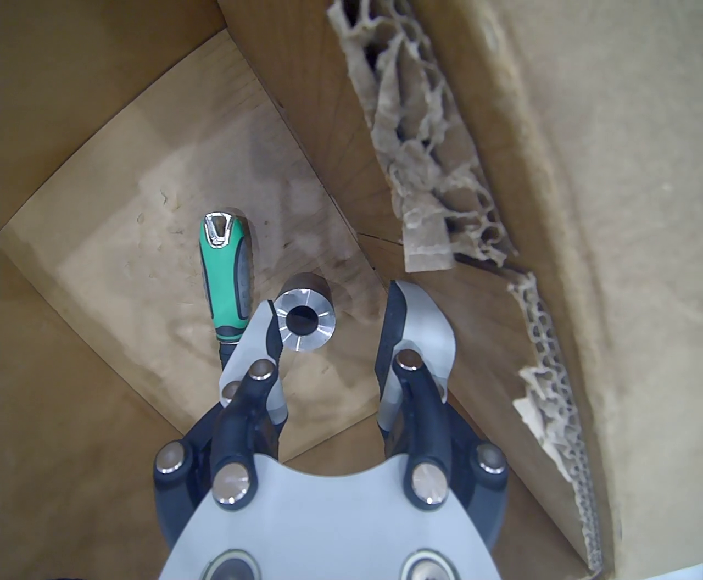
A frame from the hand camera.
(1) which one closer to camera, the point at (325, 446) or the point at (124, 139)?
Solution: the point at (124, 139)
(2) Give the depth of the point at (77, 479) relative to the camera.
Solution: 0.151 m
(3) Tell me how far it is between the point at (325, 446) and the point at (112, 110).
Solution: 0.292 m
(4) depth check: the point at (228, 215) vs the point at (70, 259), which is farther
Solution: the point at (70, 259)
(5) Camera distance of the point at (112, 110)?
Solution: 0.150 m
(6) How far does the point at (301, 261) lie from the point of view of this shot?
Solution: 0.195 m
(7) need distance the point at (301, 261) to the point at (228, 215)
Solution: 0.059 m
